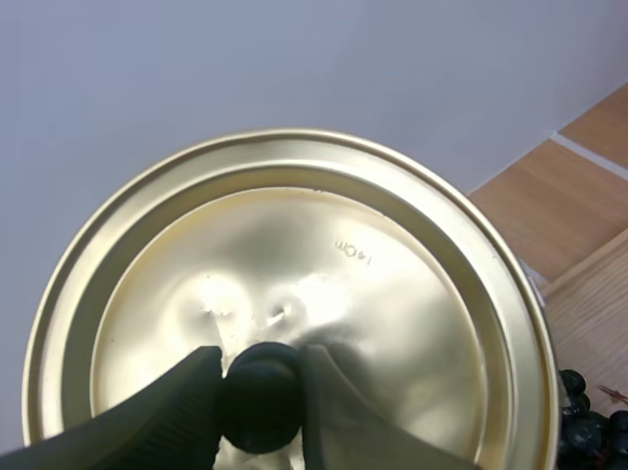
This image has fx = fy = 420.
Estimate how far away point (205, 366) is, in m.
0.108
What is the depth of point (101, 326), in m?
0.154
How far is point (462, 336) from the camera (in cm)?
13.8
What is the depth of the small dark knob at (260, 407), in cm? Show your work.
True size ~ 3.1 cm
Opposite edges: (260, 344), (260, 454)
Size in the image = 454 - 344 = 110 px
Distance = focal length * true size / size in the image = 420 * 3.1 / 110 = 11.8 cm
